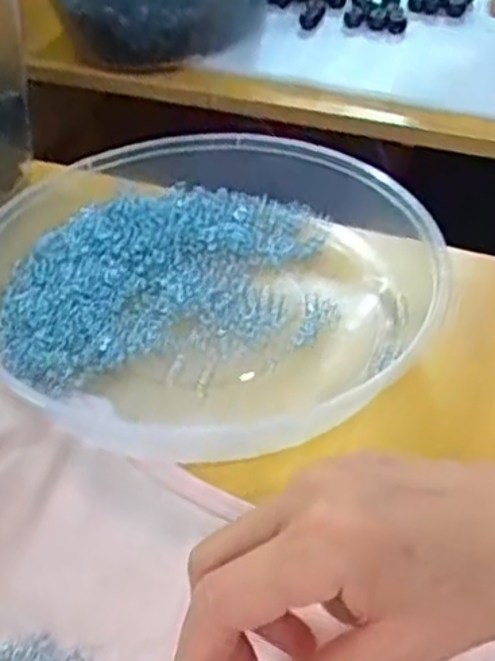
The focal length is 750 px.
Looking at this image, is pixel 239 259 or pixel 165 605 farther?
pixel 239 259

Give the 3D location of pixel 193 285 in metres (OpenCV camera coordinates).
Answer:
(-0.029, -0.023, 0.402)

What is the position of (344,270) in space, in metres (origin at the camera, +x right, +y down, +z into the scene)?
(0.052, -0.032, 0.418)

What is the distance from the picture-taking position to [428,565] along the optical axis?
0.208m

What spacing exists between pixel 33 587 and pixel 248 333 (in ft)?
0.524

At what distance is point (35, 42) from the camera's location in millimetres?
716

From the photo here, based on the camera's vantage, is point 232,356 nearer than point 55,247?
Yes

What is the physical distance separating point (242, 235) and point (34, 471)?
0.598 feet

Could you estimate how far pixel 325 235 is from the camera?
44.1 centimetres

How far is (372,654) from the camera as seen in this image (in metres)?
0.218

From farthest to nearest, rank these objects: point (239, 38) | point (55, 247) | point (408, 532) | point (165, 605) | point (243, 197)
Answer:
point (239, 38)
point (243, 197)
point (55, 247)
point (165, 605)
point (408, 532)

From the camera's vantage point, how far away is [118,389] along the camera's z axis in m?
0.357

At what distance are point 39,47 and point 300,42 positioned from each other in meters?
0.236

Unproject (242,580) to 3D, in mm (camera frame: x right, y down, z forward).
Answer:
(-2, 74, 218)

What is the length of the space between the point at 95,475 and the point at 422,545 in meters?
0.162

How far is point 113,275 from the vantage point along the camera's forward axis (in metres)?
0.398

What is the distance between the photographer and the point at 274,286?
15.92 inches

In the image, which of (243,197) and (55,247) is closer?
(55,247)

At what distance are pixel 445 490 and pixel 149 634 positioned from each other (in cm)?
12.9

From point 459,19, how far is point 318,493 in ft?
2.011

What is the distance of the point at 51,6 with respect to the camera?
687 millimetres

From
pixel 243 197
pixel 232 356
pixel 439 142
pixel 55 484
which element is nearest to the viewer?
pixel 55 484

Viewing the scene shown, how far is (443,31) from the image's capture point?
27.57 inches
